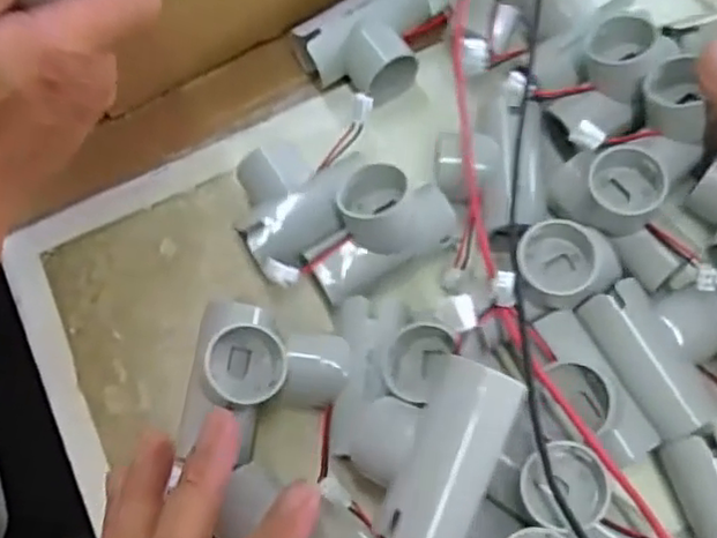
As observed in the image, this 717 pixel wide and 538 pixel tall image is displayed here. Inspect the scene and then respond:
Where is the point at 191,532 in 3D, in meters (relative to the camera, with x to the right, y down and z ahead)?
(-0.061, 0.097, 0.274)

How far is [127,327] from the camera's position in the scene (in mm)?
389

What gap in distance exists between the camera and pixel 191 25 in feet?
1.365

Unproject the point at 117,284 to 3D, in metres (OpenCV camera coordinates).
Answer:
(-0.126, 0.008, 0.398)

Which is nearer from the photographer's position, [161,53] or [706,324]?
[706,324]

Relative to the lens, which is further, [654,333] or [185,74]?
[185,74]

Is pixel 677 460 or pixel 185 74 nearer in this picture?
pixel 677 460

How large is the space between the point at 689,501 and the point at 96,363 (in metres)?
0.291

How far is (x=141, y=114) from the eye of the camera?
0.434 metres

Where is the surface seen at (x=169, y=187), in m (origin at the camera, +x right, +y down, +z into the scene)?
(-0.103, -0.044, 0.418)

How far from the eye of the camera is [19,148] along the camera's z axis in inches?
11.89

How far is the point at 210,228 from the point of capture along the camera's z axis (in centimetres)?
40.4

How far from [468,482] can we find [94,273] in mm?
231

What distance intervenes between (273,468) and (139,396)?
7.8 cm

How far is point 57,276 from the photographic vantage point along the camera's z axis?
0.401 m

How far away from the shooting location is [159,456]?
0.298 meters

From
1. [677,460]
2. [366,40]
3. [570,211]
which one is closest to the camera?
[677,460]

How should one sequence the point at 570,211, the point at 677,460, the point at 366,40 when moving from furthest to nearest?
1. the point at 366,40
2. the point at 570,211
3. the point at 677,460

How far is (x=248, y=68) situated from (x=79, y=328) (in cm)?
17.3

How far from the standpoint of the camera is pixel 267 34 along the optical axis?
44.1 centimetres

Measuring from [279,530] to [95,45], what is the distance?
0.661 ft

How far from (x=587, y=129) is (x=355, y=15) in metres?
0.144

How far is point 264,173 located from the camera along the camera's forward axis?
387 mm
